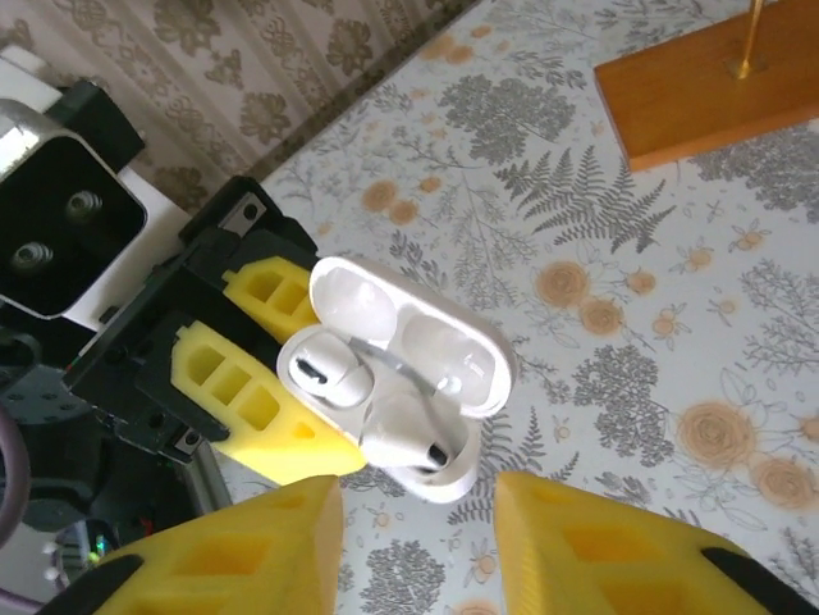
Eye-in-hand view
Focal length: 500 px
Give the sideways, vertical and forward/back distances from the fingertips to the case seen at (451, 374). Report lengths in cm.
right: 0.8 cm, up: 0.8 cm, forward: 2.9 cm
